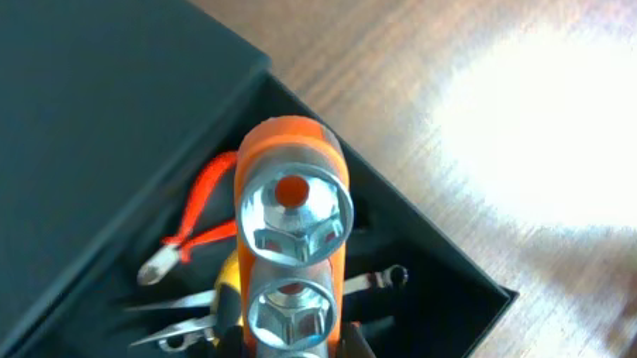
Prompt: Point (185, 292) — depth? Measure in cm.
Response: 29.2 centimetres

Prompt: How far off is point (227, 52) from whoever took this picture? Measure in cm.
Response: 22.9 centimetres

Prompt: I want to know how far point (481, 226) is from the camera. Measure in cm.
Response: 34.0 centimetres

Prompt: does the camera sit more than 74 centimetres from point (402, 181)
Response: No

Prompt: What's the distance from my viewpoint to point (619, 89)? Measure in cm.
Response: 36.9 centimetres

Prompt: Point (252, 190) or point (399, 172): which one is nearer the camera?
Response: Point (252, 190)

